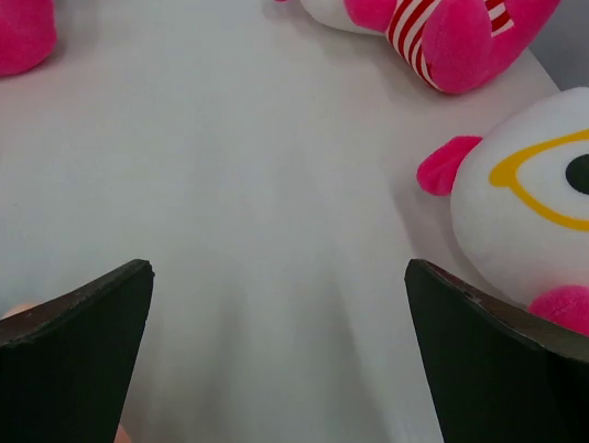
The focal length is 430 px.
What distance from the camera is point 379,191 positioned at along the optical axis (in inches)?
10.59

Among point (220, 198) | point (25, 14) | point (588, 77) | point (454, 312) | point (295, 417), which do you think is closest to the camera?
point (454, 312)

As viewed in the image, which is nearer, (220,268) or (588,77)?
(220,268)

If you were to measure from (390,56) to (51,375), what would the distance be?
32.6cm

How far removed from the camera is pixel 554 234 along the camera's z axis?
180 mm

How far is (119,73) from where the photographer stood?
13.01 inches

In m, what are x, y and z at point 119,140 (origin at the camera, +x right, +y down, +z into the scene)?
(-0.120, -0.056, 0.293)

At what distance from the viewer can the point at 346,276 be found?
238 millimetres

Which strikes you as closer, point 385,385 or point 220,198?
point 385,385

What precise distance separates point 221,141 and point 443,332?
21.2 centimetres

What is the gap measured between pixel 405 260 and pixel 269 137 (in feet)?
0.404

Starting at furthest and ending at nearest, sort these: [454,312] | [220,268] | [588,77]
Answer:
[588,77]
[220,268]
[454,312]

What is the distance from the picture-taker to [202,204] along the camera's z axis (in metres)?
0.263

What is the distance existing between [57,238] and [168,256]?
0.226 ft

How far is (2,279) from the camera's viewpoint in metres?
0.237

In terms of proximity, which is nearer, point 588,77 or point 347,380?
point 347,380

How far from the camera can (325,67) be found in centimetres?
33.3

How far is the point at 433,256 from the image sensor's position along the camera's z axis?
0.245 meters

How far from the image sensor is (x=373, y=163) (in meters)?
0.281

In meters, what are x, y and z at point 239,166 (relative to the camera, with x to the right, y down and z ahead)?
(-0.036, -0.035, 0.280)

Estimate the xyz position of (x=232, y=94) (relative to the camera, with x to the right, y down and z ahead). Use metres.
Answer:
(-0.046, -0.094, 0.317)

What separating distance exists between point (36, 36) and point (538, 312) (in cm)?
36.0

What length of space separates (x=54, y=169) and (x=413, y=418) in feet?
0.848
